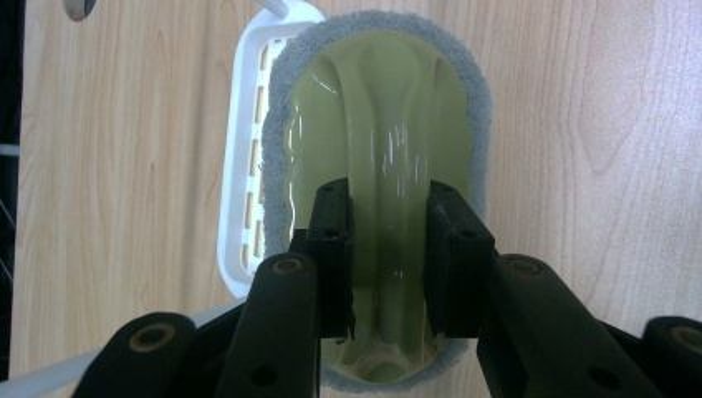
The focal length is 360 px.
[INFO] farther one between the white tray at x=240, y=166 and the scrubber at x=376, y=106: the white tray
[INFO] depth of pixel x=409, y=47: 3.9 inches
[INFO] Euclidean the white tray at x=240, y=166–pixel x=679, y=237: 8.4 inches
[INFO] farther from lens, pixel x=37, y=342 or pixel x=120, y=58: pixel x=37, y=342
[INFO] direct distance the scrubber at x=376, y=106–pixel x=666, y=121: 5.2 inches
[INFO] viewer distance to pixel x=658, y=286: 5.8 inches
